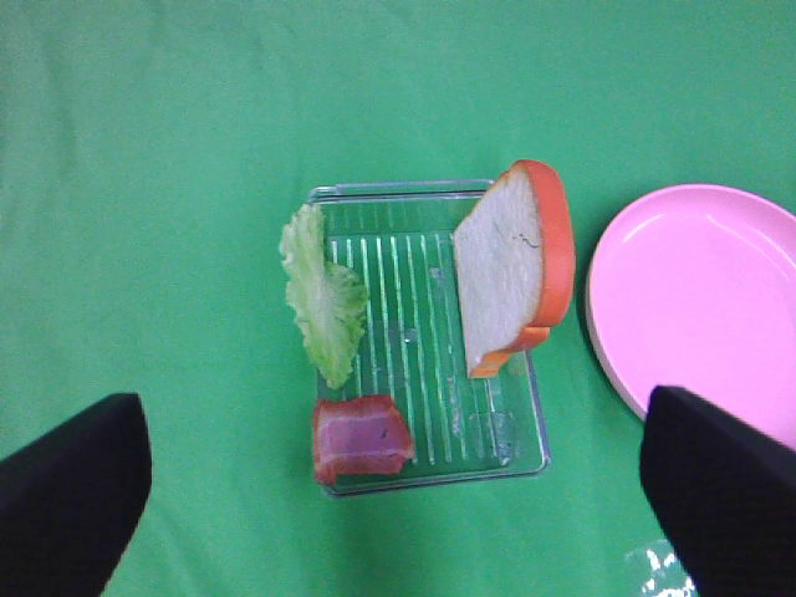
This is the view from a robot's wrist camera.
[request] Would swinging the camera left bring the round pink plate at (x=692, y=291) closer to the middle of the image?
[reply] No.
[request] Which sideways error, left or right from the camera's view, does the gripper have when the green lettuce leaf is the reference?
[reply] Right.
